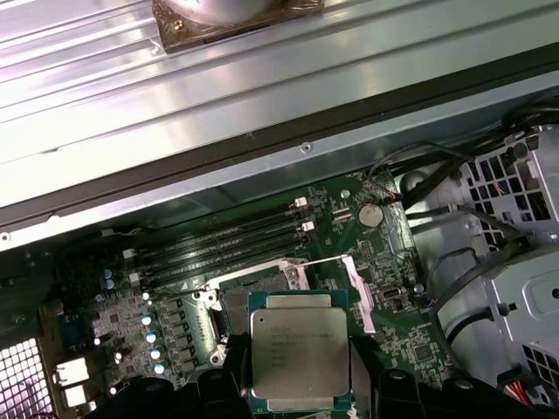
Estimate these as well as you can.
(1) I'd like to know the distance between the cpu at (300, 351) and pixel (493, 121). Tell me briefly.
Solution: The actual distance between the cpu at (300, 351) and pixel (493, 121) is close to 23.2 cm.
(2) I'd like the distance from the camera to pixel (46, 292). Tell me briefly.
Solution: In camera coordinates, pixel (46, 292) has a depth of 24.8 cm.
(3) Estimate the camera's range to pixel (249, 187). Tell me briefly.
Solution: From where the picture was taken, pixel (249, 187) is about 23.7 cm away.
